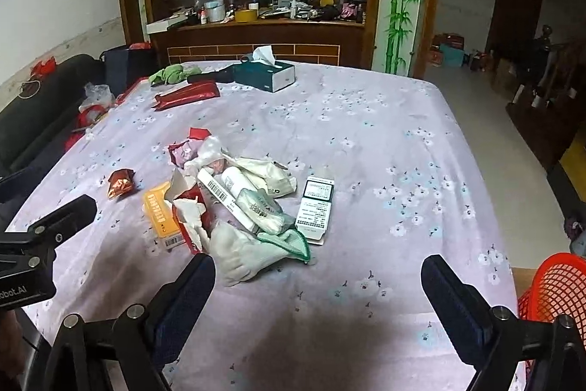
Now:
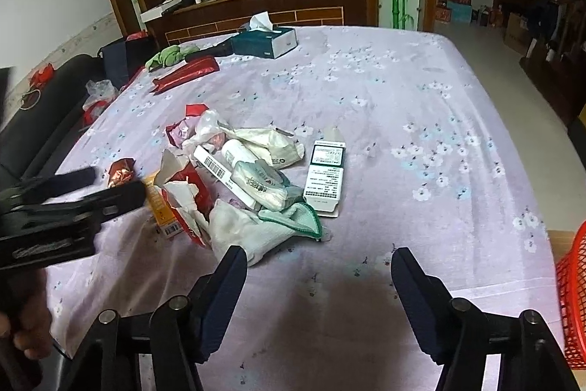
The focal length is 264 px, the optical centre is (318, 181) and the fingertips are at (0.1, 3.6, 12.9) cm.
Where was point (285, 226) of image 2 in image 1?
[281, 248]
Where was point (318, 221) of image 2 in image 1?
[307, 247]
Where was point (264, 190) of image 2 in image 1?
[265, 216]
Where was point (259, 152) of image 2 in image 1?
[256, 181]
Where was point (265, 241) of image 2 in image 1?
[262, 260]
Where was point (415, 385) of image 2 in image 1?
out of view
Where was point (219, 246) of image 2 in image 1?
[220, 261]
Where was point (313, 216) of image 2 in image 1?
[303, 242]
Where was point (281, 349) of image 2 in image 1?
[269, 356]
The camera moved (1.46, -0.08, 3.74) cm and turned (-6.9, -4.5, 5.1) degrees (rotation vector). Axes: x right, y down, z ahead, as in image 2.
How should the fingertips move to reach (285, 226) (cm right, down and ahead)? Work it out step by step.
Match in image 1: (281, 248)
Lens distortion: small
Without the rotation = (281, 248) rotated by (6.9, 4.5, -5.1) degrees = (307, 217)
Shift in x = 307 − 285 = 22 px
Pixels from centre = 307 − 318 = -11 px
Depth = (focal length × move right − pixels from centre × move ahead) ÷ shift = (264 × 1.46 − (-11) × 3.74) ÷ 22 = (385.44 − (-41.14)) ÷ 22 = 426.58 ÷ 22 = 19.4 cm
Right of the camera = (x − centre x) × depth ÷ focal length = (285 − 318) × 19.4 ÷ 264 = -2.4 cm
Down from the camera = (y − centre y) × depth ÷ focal length = (226 − 181) × 19.4 ÷ 264 = 3.3 cm
Offset = (right, down, depth) − fingertips = (-2.4, 3.3, 19.4) − (0.1, 3.6, 12.9) = (-2.5, -0.3, 6.5) cm
If I closed now, would that point be between the fingertips? no
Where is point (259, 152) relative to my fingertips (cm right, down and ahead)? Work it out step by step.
Match in image 1: (256, 181)
Lens distortion: small
Without the rotation = (256, 181) rotated by (6.9, 4.5, -5.1) degrees = (276, 154)
Shift in x = 276 − 259 = 17 px
Pixels from centre = 276 − 318 = -42 px
Depth = (focal length × move right − pixels from centre × move ahead) ÷ shift = (264 × 1.46 − (-42) × 3.74) ÷ 17 = (385.44 − (-157.08)) ÷ 17 = 542.52 ÷ 17 = 31.9 cm
Right of the camera = (x − centre x) × depth ÷ focal length = (259 − 318) × 31.9 ÷ 264 = -7.1 cm
Down from the camera = (y − centre y) × depth ÷ focal length = (152 − 181) × 31.9 ÷ 264 = -3.5 cm
Offset = (right, down, depth) − fingertips = (-7.1, -3.5, 31.9) − (0.1, 3.6, 12.9) = (-7.2, -7.1, 19.0) cm
If I closed now, would that point be between the fingertips? no
